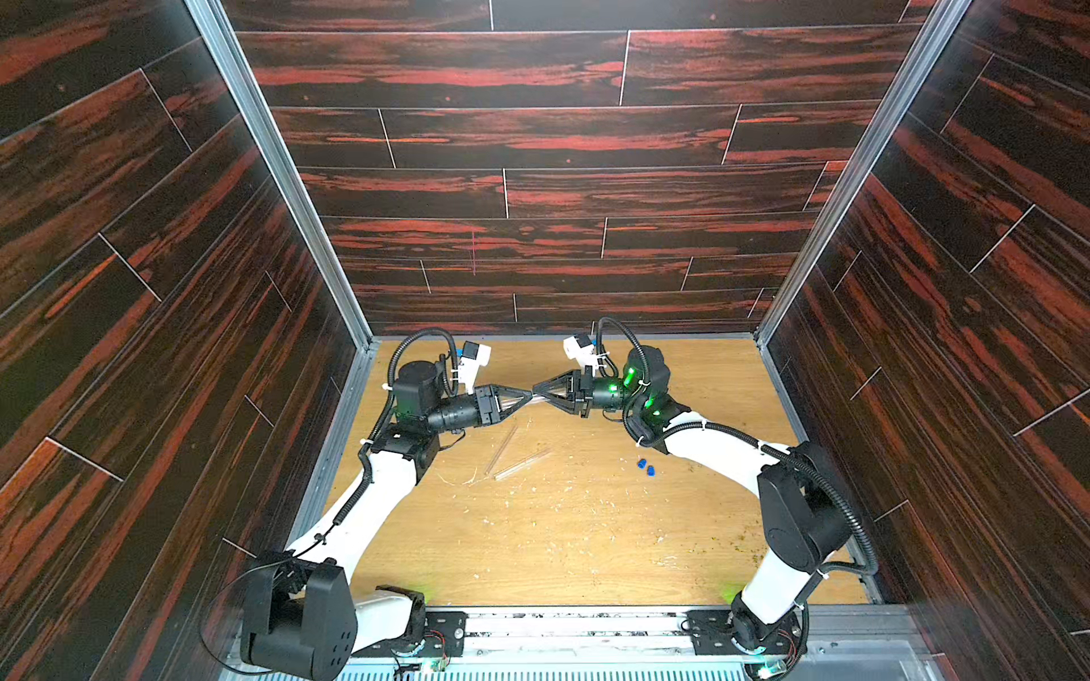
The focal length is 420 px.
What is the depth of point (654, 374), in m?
0.638
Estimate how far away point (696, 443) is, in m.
0.592
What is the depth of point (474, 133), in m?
0.803
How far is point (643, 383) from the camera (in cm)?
63.5
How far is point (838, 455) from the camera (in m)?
0.943
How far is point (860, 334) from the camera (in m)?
0.871
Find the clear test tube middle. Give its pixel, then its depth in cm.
(511, 434), 101.0 cm
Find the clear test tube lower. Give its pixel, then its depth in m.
(544, 455), 0.978 m
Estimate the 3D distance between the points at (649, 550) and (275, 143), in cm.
110.0
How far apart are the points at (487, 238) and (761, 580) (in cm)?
85.3
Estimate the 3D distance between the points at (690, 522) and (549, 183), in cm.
77.9
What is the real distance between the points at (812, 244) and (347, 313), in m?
1.202
